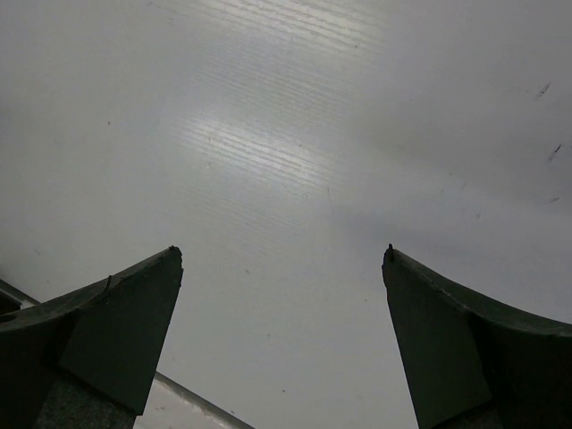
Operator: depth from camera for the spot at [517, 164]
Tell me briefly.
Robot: In this image, the depth of the spot at [517, 164] is roughly 8.4 inches.
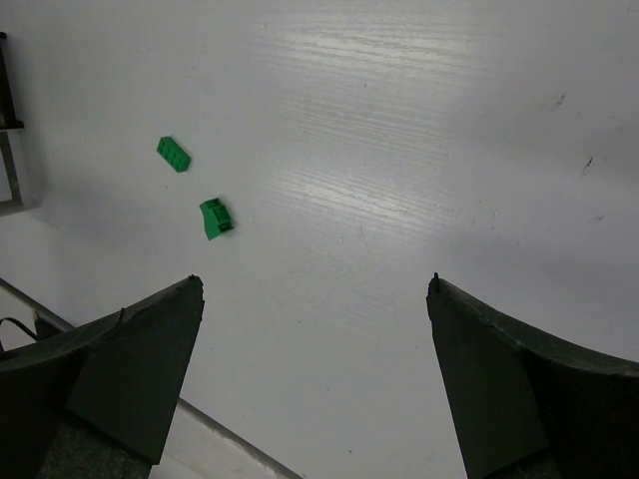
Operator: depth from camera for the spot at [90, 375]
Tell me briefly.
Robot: In this image, the depth of the spot at [90, 375] is roughly 3.2 inches.
